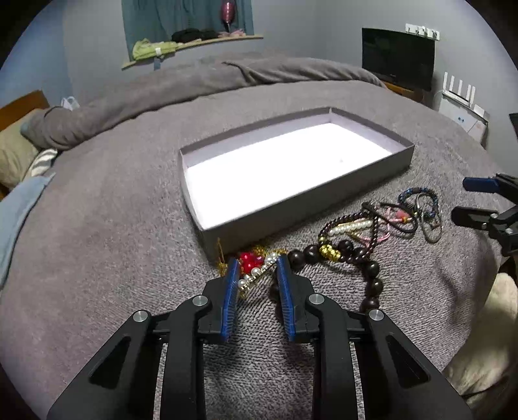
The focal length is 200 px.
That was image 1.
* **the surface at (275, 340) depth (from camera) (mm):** 112
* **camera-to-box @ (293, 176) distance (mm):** 240
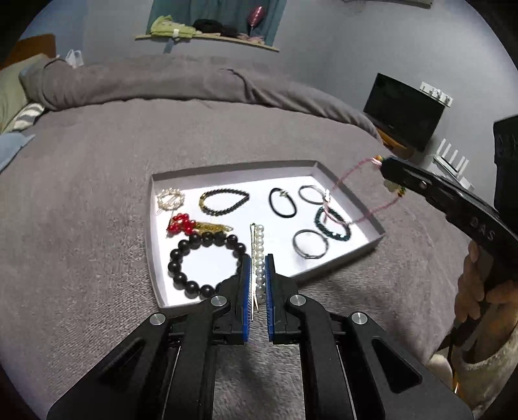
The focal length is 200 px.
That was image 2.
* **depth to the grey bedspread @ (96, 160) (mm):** 278
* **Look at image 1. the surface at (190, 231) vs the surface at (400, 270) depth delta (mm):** 57
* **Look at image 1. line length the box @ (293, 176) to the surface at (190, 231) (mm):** 136
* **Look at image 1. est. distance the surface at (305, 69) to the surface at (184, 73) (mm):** 520
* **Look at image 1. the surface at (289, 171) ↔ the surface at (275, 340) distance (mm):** 196
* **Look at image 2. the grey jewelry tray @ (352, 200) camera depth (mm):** 303
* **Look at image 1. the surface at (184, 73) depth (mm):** 653
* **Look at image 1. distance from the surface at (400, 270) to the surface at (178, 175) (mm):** 299
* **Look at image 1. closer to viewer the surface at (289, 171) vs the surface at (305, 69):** surface at (289, 171)
